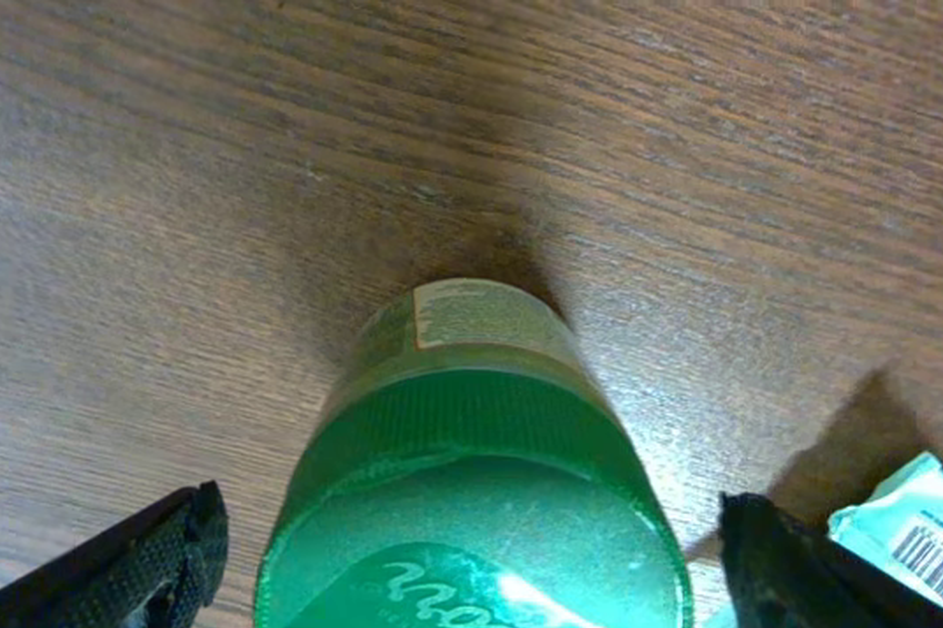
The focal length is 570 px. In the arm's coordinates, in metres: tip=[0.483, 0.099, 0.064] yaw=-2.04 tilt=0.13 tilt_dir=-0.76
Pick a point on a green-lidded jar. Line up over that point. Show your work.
Green-lidded jar: pixel (470, 502)
Where the gripper would land: (459, 524)
Offset right in the picture ≈ 0.001 m
Offset up in the picture ≈ 0.016 m
Picture right, in the arm's axes = (cos(yaw), sin(yaw)) = (cos(-2.04), sin(-2.04)) = (-0.452, -0.892)
Picture up, in the arm's axes = (-sin(yaw), cos(yaw)) = (0.892, -0.452)
Move = offset right · picture right + offset up · picture up = 0.001 · (-0.452, -0.892) + 0.016 · (0.892, -0.452) = (0.014, -0.008) m
Goal = tip + move = (0.483, 0.099) + (0.014, -0.008) = (0.497, 0.091) m
Distance to move = √(0.014² + (-0.008)²) = 0.016 m
Lined up before the move (within 0.02 m)? 0.016 < 0.02, so yes
